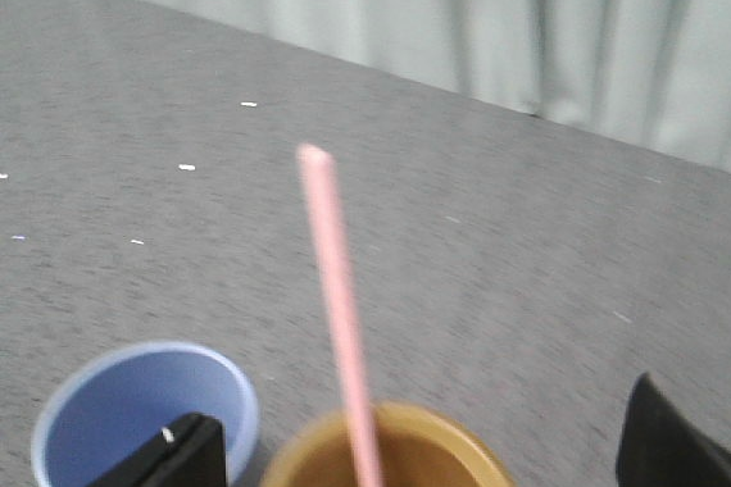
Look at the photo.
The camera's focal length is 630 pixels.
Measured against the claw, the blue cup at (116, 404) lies left.
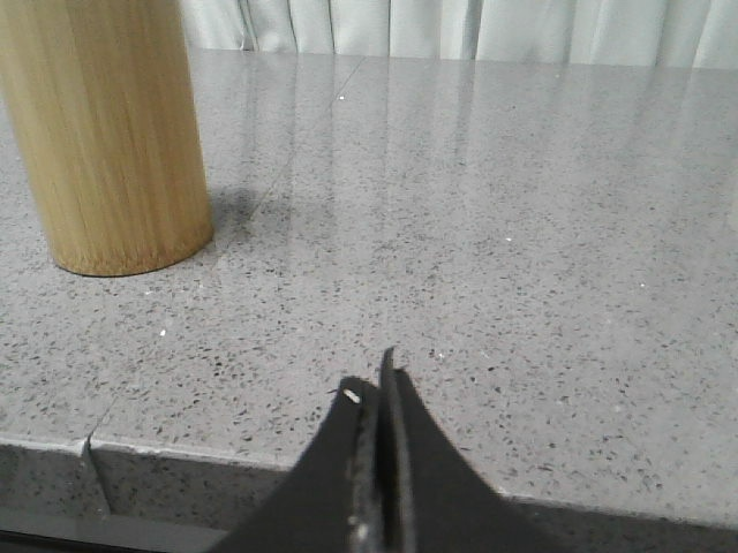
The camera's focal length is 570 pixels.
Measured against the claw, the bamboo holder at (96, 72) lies left.
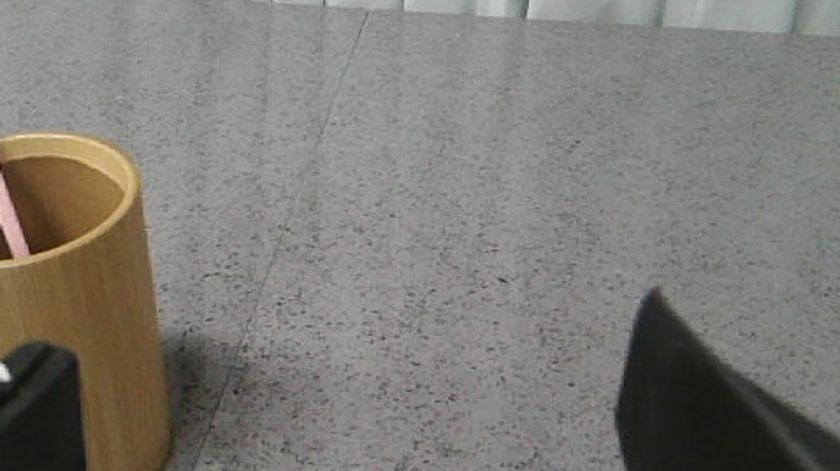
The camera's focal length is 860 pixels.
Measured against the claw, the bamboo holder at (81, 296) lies left.
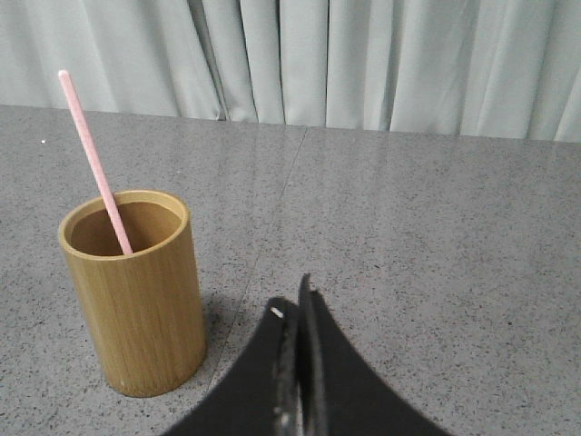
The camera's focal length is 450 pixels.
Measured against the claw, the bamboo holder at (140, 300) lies left.
